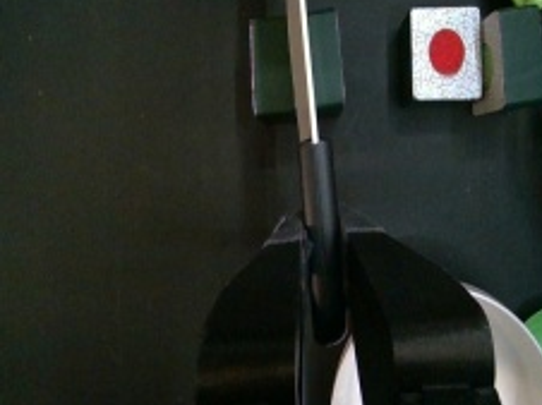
What's the grasp width for the white red-dotted sushi block at 444,41?
[1] 5.5cm [2] 2.8cm [3] 3.9cm
=> 3
